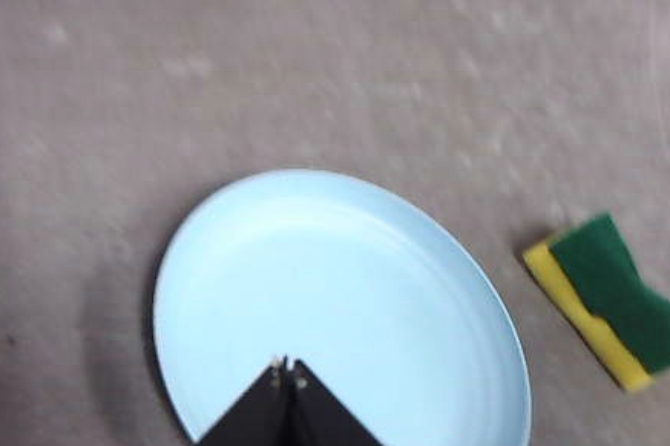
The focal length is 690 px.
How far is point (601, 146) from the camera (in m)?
0.584
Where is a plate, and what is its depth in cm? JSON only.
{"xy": [342, 322], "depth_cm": 37.4}
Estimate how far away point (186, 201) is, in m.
0.385
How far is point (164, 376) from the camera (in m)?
0.299
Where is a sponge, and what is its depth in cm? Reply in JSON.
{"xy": [614, 299], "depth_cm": 43.6}
